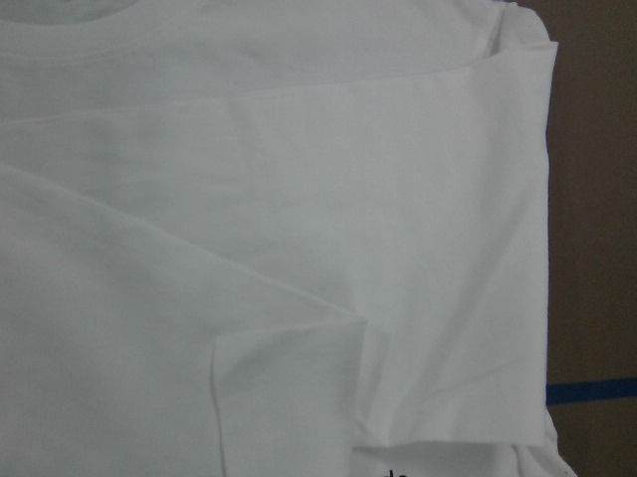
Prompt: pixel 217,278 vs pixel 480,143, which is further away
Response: pixel 480,143

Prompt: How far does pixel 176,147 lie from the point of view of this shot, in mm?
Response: 238

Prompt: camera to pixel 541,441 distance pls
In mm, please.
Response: 211

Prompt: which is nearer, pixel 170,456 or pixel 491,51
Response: pixel 170,456

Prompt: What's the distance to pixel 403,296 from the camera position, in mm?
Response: 233

